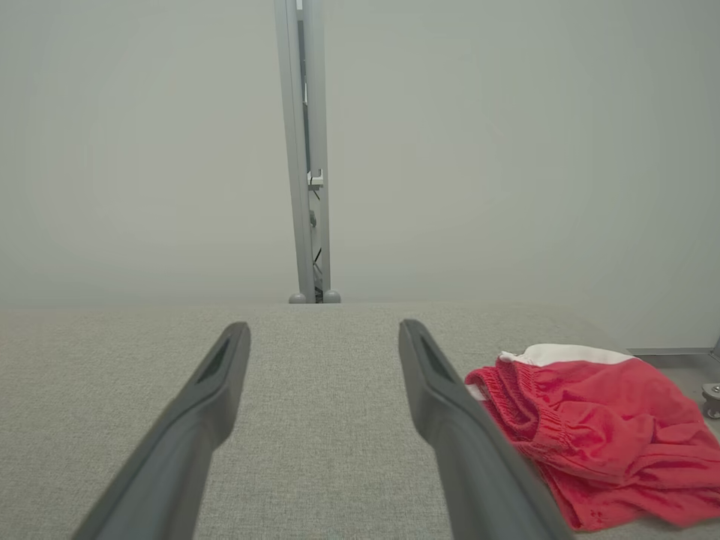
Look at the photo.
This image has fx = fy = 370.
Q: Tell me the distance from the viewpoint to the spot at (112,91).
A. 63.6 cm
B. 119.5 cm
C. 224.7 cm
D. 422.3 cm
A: A. 63.6 cm
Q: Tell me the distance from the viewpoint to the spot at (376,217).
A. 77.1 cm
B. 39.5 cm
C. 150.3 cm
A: A. 77.1 cm
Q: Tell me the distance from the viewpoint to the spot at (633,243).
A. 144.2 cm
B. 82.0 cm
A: B. 82.0 cm
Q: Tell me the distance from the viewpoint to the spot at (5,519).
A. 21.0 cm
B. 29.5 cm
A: A. 21.0 cm
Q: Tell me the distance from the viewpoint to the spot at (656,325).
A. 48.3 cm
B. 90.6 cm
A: B. 90.6 cm
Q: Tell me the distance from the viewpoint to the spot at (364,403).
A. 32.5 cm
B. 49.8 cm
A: A. 32.5 cm
